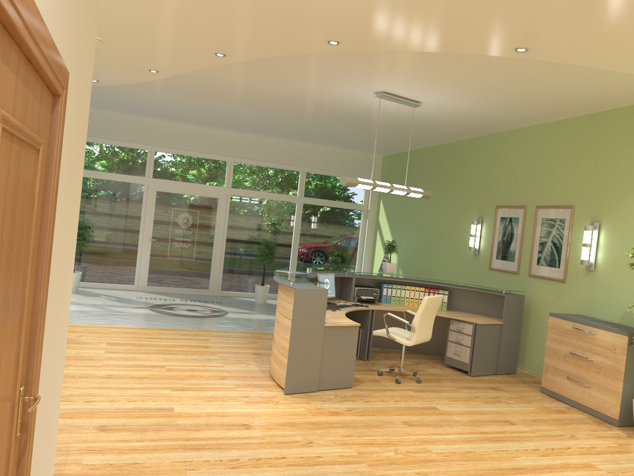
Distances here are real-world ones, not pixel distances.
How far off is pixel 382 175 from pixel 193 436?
931cm

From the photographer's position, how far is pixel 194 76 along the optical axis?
23.7 feet

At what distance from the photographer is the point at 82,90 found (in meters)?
2.40

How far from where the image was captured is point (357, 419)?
5011 mm

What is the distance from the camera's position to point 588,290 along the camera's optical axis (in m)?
6.72

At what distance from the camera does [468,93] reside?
6.65m

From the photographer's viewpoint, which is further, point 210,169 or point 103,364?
point 210,169

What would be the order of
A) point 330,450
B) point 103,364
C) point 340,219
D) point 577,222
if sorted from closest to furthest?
point 330,450 → point 103,364 → point 577,222 → point 340,219

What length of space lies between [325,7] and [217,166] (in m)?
7.92

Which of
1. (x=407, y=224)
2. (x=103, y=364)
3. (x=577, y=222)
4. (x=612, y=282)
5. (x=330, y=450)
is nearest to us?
(x=330, y=450)

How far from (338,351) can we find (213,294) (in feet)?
21.2

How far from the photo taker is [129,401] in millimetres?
4842

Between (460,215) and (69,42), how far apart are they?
27.4 ft

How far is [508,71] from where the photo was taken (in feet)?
18.5

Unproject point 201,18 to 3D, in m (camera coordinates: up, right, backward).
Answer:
(1.85, -0.98, -4.65)

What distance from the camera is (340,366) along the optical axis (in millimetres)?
5867

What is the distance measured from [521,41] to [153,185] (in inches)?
337

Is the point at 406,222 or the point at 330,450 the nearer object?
the point at 330,450

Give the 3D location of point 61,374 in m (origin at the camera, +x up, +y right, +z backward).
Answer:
(-0.67, -1.26, -2.71)

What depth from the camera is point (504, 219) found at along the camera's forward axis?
836cm

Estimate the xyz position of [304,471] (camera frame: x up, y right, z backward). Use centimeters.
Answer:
(-163, -8, -382)

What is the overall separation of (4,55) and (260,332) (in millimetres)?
7582

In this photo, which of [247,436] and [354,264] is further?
[354,264]
